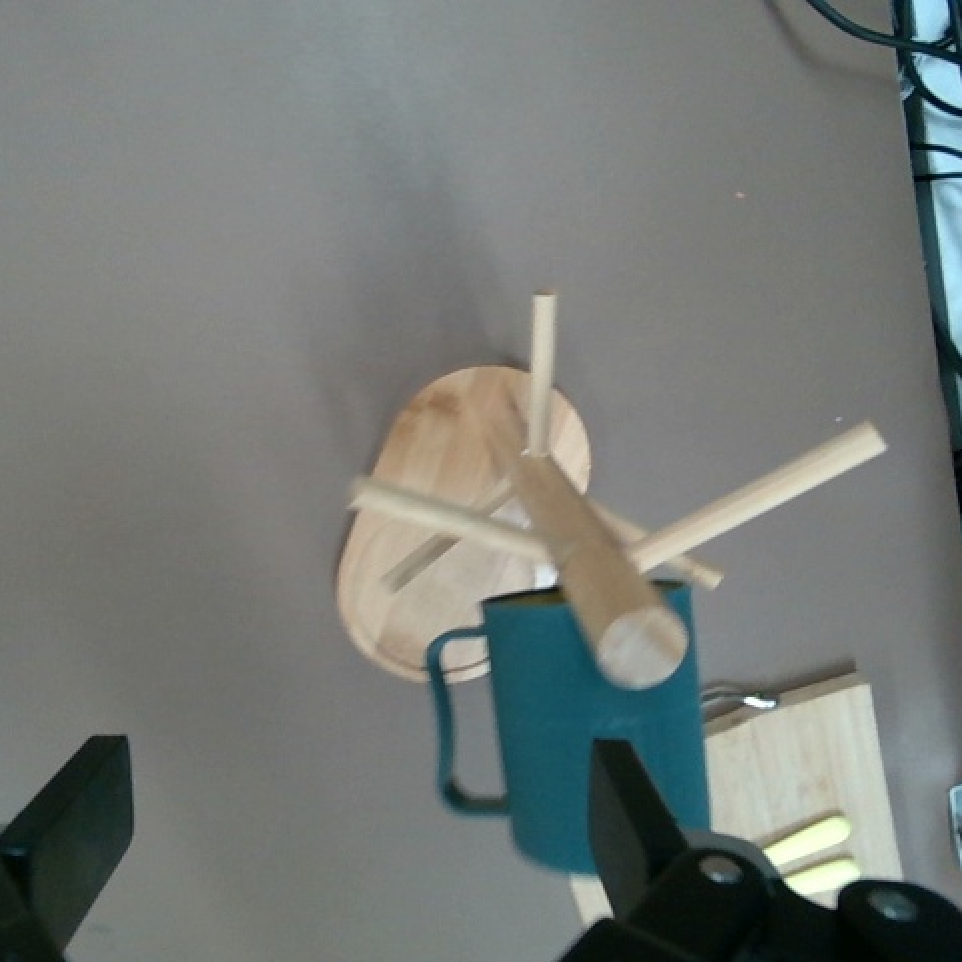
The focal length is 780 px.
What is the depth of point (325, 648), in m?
0.529
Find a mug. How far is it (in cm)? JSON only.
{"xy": [552, 696], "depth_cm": 26.4}
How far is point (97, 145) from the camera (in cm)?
43.3
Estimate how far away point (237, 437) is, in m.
0.485
